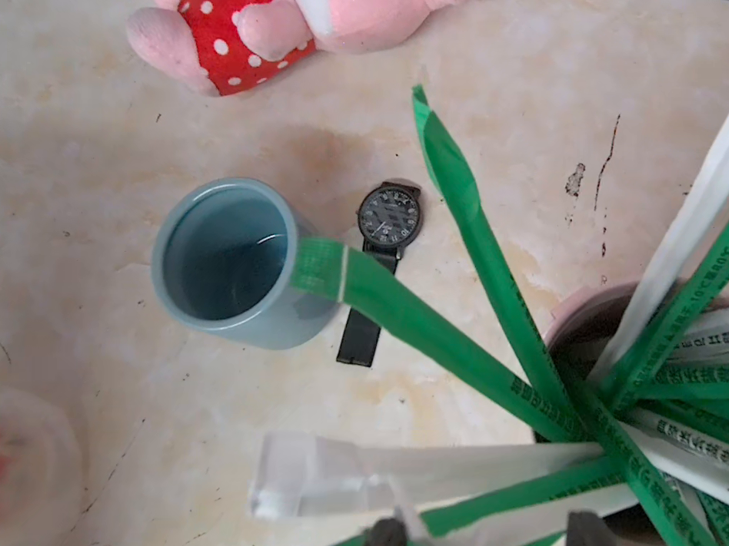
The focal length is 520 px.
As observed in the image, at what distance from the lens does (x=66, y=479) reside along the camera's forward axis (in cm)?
35.5

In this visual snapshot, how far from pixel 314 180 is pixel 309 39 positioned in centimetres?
8.2

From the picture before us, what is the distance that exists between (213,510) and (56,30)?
36.6cm

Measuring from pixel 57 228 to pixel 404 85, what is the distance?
256mm

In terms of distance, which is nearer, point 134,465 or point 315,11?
point 315,11

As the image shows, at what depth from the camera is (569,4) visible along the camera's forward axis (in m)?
0.344

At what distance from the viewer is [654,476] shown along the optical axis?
14.2cm

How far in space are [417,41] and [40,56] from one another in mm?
295

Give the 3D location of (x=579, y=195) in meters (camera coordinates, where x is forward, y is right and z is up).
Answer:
(0.306, 0.137, 0.046)

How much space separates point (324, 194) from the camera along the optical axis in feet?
1.176

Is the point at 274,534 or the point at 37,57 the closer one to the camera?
the point at 274,534

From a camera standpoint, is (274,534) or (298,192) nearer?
(274,534)

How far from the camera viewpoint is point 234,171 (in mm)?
384

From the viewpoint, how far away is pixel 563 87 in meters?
0.328

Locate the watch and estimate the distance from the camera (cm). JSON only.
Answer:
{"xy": [387, 223], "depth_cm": 33.2}

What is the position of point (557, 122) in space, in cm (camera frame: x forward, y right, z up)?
(32.2, 12.8, 9.3)

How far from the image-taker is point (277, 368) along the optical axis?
0.336m

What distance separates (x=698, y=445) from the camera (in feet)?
0.510
